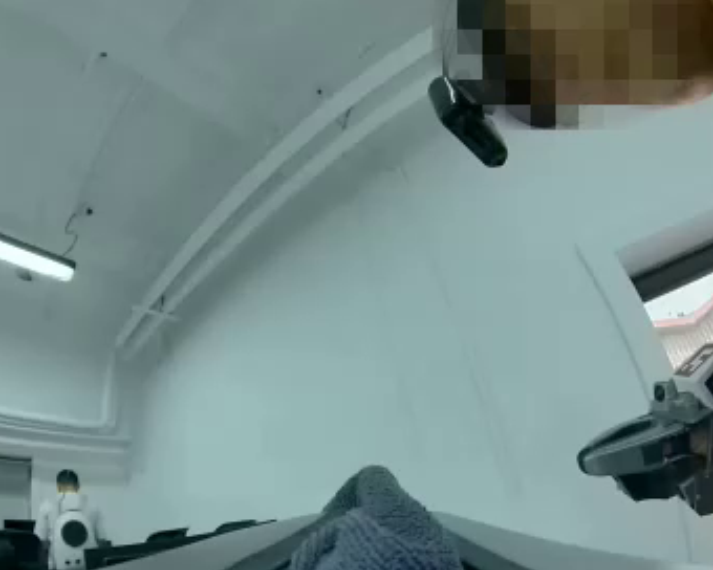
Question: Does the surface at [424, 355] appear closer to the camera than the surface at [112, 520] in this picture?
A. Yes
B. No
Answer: A

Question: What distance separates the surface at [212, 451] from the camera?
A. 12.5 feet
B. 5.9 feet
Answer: B

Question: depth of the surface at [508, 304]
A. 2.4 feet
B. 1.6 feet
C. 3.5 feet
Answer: C

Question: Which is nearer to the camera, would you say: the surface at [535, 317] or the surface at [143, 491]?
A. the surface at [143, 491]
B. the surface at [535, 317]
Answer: B

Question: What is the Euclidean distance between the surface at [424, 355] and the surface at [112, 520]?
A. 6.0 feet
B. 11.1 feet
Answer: B

